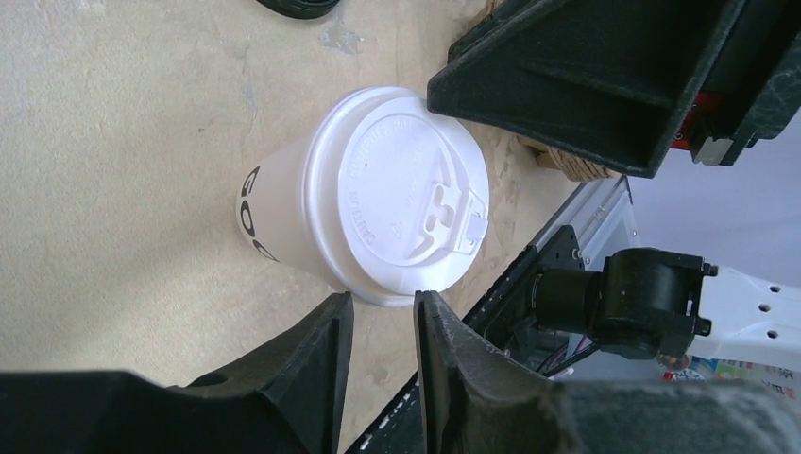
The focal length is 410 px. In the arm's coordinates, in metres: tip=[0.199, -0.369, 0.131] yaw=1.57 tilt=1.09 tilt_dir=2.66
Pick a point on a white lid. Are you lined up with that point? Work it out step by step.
White lid: pixel (397, 195)
Spot straight below the gripper: (379, 298)
Error right in the picture ≈ 0.004 m
Error up in the picture ≈ 0.039 m
Picture right, in the arm's axes = (cos(yaw), sin(yaw)) = (cos(1.57), sin(1.57)) = (0.001, 1.000)
Picture up, in the arm's axes = (-sin(yaw), cos(yaw)) = (-1.000, 0.001)
Move = error right × picture right + error up × picture up = 0.004 × (0.001, 1.000) + 0.039 × (-1.000, 0.001) = (-0.039, 0.004) m
Target = tip + move = (0.199, -0.369) + (-0.039, 0.004) = (0.160, -0.365) m
Distance to move = √((-0.039)² + 0.004²) = 0.039 m
Lined up (within 0.02 m)? 0.039 ≥ 0.02, so no
